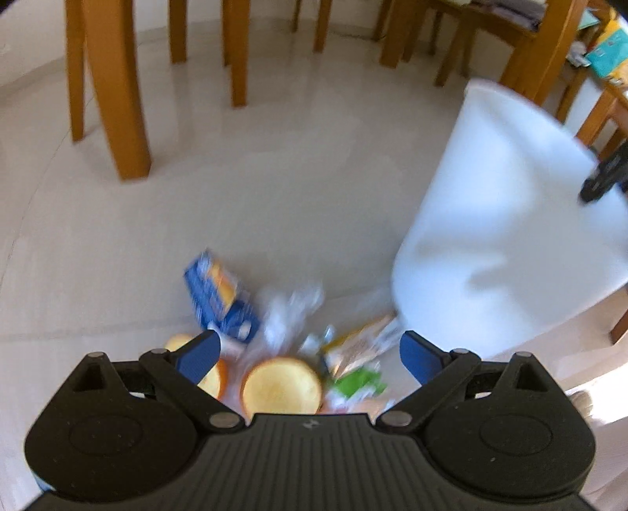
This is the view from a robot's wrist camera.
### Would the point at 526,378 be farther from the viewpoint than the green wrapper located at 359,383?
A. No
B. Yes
A. No

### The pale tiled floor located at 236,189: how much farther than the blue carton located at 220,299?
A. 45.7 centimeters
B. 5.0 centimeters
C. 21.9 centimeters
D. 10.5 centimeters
C. 21.9 centimeters

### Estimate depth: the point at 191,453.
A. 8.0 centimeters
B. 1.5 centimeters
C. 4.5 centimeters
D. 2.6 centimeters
C. 4.5 centimeters

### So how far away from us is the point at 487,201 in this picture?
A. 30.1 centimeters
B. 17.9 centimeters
B. 17.9 centimeters

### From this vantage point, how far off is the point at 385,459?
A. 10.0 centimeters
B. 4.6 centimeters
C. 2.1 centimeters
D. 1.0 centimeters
B. 4.6 centimeters

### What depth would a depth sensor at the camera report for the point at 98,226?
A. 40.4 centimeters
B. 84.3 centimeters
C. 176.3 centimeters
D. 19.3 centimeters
A. 40.4 centimeters

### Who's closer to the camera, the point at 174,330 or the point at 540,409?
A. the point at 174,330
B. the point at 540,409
B. the point at 540,409

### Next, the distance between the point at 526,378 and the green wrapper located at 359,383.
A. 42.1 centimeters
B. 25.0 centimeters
B. 25.0 centimeters

